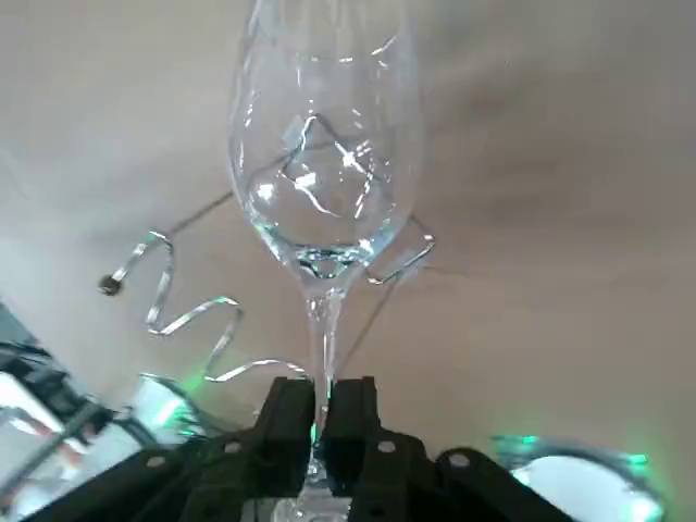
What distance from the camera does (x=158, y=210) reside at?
2.337ft

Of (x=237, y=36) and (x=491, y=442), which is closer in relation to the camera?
(x=237, y=36)

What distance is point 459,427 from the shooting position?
68.2cm

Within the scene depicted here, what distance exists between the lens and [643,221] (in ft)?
1.246

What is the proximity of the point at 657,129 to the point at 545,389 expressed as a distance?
1.143 feet

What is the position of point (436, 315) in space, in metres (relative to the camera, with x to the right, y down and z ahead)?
(0.114, 0.067, 0.561)

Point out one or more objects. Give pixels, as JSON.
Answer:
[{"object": "goblet", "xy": [321, 164]}]

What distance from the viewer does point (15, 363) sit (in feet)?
11.348

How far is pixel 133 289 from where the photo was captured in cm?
93.6

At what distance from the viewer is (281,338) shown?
2.520 ft

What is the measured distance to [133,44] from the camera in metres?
0.527

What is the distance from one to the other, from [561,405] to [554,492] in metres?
0.162

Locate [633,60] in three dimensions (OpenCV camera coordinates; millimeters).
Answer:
(215, -156, 317)

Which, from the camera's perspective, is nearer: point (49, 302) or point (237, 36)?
point (237, 36)

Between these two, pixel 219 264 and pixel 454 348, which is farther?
pixel 219 264

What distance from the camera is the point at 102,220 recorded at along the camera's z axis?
0.816m

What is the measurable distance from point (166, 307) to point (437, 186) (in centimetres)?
69.6
